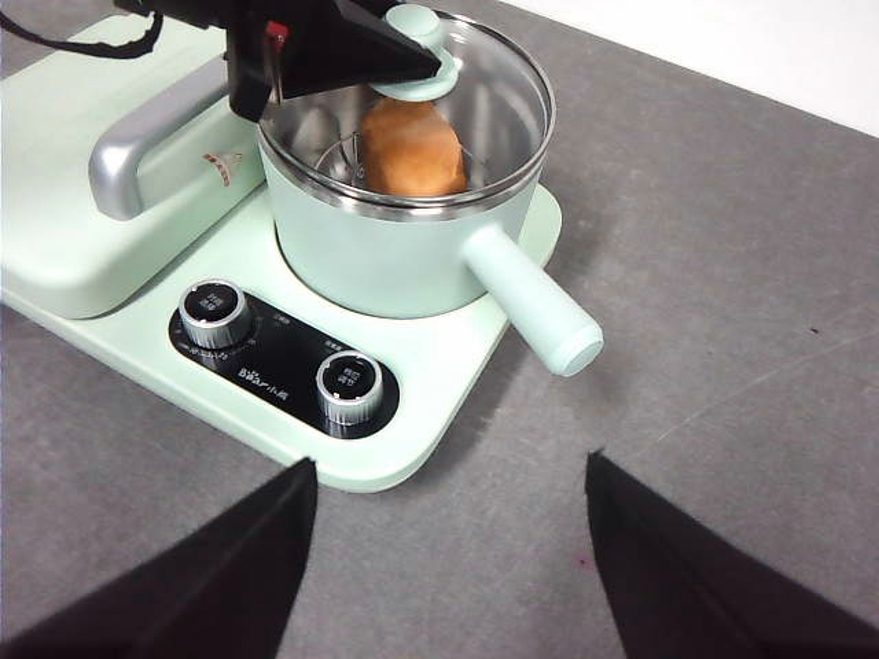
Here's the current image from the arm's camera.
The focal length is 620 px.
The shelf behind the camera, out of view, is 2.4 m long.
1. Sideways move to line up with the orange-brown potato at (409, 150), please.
Just about 2.2 cm left.
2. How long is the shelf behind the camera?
The shelf behind the camera is 2.4 m long.
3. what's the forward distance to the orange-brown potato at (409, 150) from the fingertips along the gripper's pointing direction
I'd say 23.1 cm.
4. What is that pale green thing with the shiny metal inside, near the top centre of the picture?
A cooking pot
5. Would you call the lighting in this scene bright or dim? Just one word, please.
Bright
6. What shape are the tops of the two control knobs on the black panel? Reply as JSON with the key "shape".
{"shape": "round"}
